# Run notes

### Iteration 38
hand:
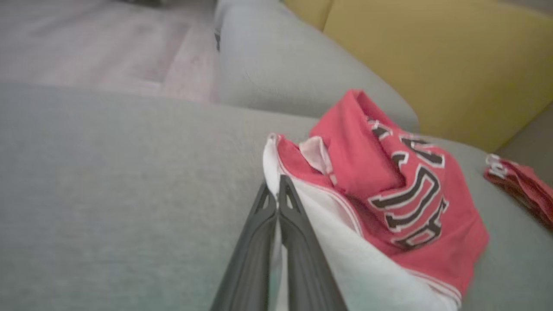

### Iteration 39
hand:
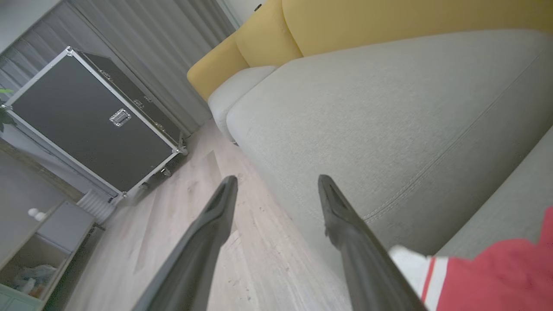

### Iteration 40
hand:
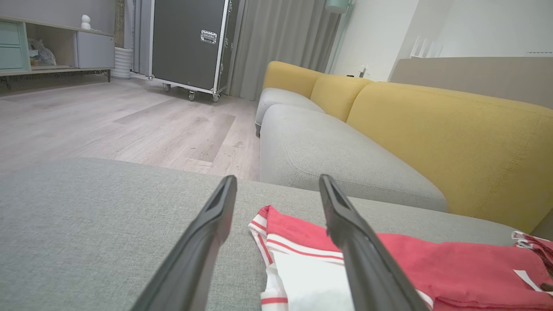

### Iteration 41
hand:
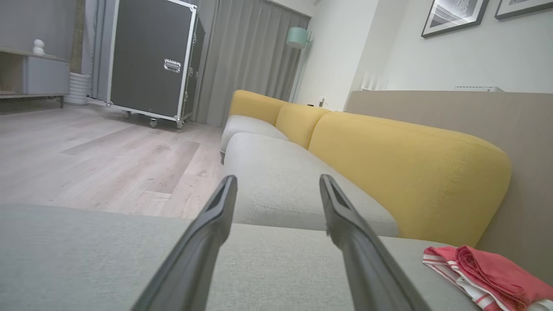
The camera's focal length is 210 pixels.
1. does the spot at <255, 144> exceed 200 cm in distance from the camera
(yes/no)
no
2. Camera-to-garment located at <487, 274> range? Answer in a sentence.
The depth at the garment located at <487, 274> is 30.7 cm.
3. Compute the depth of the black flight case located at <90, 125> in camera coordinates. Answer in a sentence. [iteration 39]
The black flight case located at <90, 125> appears at a camera distance of 172.3 cm.
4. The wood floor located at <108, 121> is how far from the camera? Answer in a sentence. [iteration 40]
As far as I can tell, the wood floor located at <108, 121> is 131.5 cm from the camera.
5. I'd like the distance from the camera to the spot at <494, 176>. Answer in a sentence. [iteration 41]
The depth of the spot at <494, 176> is 64.3 cm.
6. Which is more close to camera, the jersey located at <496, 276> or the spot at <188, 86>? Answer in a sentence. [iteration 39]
Of the spot at <188, 86> and the jersey located at <496, 276>, the one nearer the lens is the jersey located at <496, 276>.
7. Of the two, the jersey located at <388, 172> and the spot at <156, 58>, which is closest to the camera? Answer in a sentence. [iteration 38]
Checking the jersey located at <388, 172> against the spot at <156, 58>, the one with less depth is the jersey located at <388, 172>.
